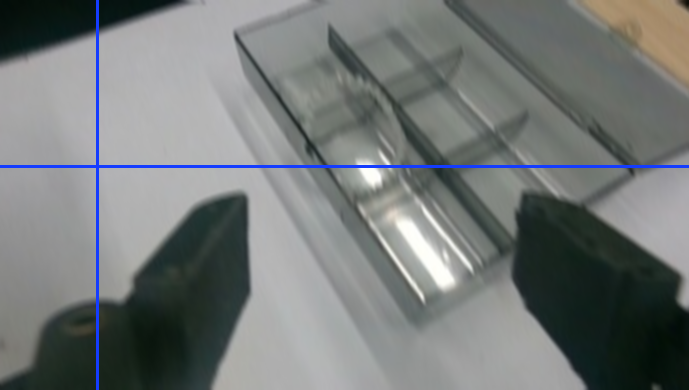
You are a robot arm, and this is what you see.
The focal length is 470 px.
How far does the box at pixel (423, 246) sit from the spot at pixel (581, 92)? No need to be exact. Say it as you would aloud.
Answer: one hundred twenty-one millimetres
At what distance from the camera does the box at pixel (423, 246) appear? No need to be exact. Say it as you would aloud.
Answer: two hundred thirty-six millimetres
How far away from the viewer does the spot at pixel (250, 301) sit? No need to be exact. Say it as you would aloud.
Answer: two hundred twenty-five millimetres
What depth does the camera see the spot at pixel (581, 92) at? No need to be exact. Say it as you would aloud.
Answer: two hundred fifty-two millimetres
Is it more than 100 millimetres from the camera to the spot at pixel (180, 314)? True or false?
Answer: false
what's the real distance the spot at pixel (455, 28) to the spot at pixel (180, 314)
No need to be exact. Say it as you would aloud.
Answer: two hundred sixty-two millimetres
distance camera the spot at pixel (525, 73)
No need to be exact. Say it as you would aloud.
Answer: two hundred fifty-one millimetres
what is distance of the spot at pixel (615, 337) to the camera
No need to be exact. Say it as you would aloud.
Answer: seventy millimetres
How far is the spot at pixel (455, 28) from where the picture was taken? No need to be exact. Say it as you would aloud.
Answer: two hundred eighty-two millimetres
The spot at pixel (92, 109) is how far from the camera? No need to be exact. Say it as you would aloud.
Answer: two hundred eighty-seven millimetres
